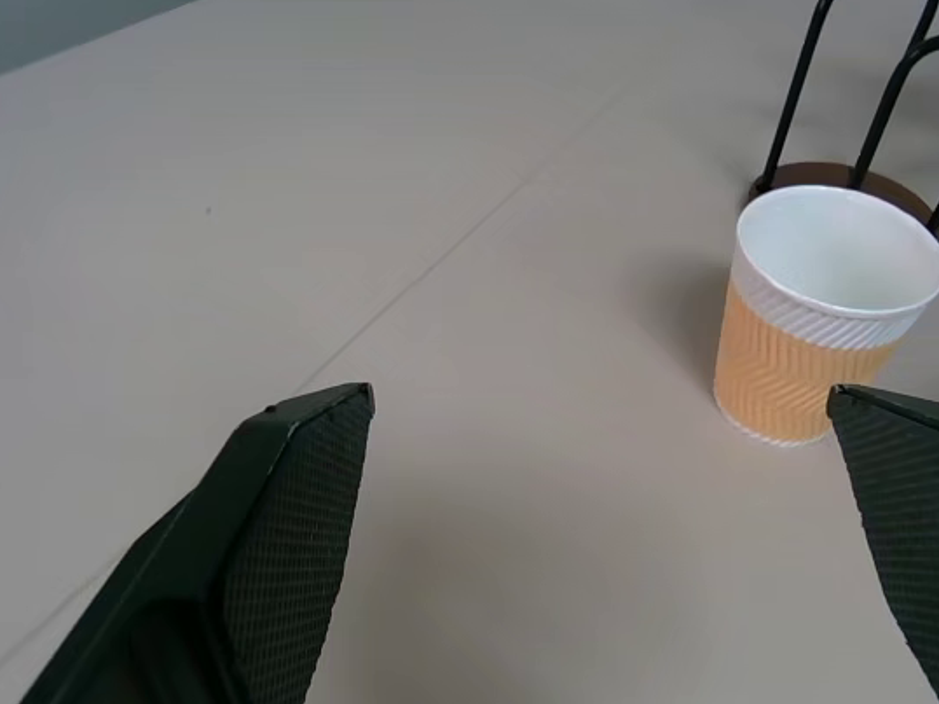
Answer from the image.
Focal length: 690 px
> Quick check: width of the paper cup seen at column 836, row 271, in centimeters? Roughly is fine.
7
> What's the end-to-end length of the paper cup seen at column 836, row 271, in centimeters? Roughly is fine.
10
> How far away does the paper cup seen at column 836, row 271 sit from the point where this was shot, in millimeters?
279
